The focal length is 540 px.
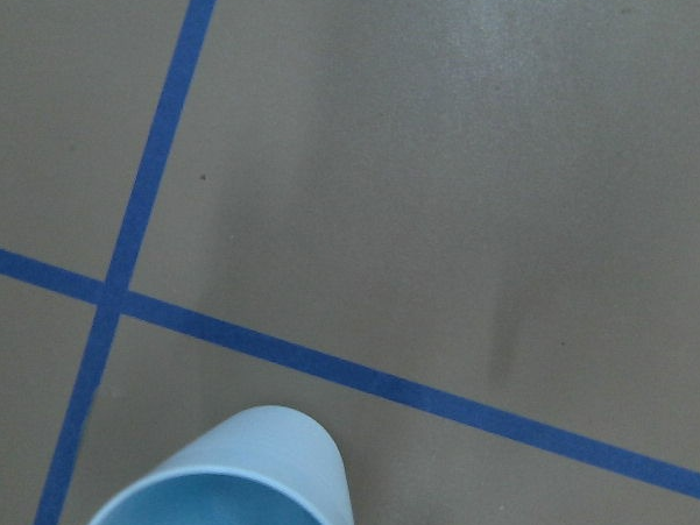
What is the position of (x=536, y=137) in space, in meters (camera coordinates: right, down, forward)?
(0.071, -0.047, 0.204)

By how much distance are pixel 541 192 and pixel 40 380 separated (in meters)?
0.21

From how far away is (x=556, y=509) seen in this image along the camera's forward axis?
8.32 inches

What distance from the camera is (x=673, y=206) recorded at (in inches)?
8.01

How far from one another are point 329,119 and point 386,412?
0.383ft

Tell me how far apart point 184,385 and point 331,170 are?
4.06 inches

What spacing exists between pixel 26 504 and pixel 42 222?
0.12 metres

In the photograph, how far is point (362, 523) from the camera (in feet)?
0.70

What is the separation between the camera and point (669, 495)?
0.687 ft

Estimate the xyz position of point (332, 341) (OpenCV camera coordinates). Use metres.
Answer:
(-0.007, 0.031, 0.211)

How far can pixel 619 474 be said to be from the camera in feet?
0.69

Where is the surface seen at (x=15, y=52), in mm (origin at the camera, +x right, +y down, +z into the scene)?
(-131, -82, 210)

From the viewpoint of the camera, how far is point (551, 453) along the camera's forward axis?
0.690 ft

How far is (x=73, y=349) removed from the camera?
0.706 ft

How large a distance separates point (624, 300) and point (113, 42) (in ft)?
0.73

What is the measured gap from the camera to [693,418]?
0.680 feet

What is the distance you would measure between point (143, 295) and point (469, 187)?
0.441ft

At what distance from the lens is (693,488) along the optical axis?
0.685ft
